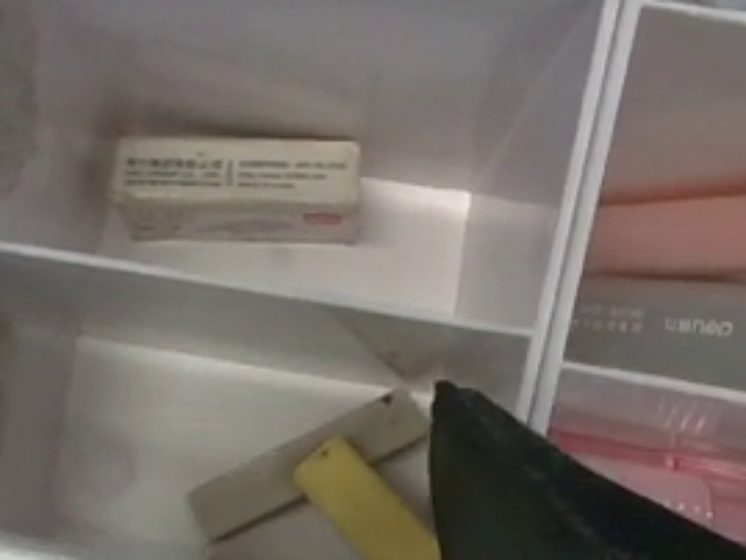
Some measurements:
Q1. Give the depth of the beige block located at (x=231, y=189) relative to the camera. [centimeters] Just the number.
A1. 23.6

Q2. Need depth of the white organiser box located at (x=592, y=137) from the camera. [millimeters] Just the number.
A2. 160

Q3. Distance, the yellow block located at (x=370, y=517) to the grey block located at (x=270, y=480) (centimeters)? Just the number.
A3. 2.4

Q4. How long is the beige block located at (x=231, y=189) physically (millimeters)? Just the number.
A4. 54

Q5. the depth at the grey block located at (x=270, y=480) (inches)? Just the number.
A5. 9.7

